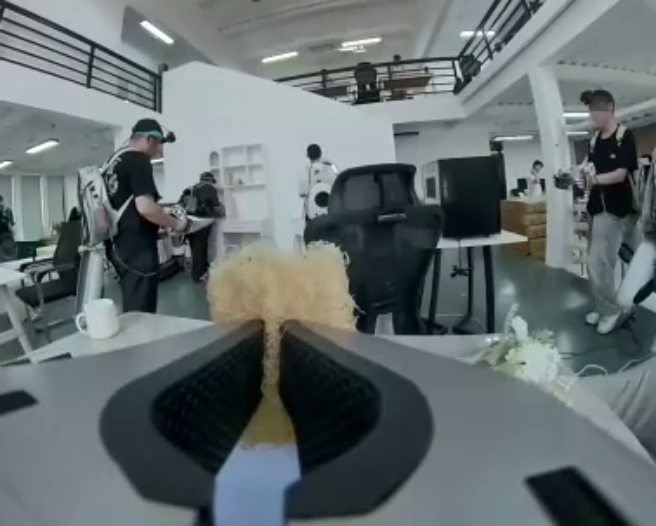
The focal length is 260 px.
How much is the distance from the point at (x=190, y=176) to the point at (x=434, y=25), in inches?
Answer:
Somewhere around 237.9 inches.
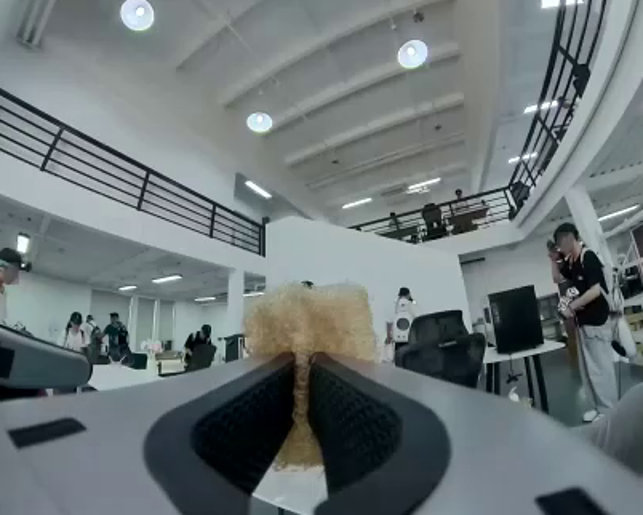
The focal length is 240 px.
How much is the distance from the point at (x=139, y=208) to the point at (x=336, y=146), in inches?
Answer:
Somewhere around 196.7 inches.
